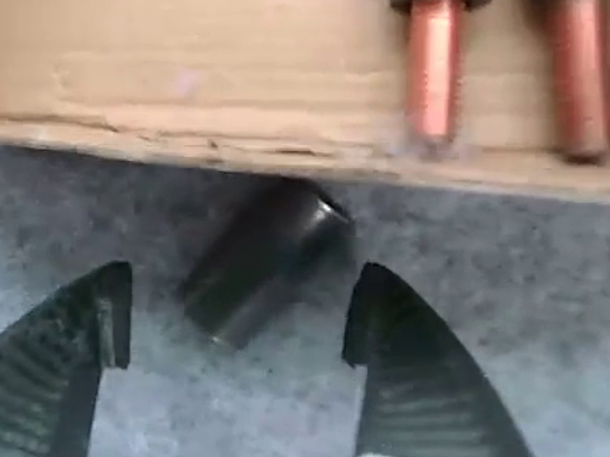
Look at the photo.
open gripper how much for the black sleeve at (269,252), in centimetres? approx. 2.1 cm
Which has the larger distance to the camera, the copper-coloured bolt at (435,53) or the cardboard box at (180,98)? the cardboard box
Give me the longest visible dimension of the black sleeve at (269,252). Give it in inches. approx. 1.6 in
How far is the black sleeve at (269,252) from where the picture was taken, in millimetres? approx. 137 mm
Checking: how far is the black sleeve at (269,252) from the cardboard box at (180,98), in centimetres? approx. 4.1 cm
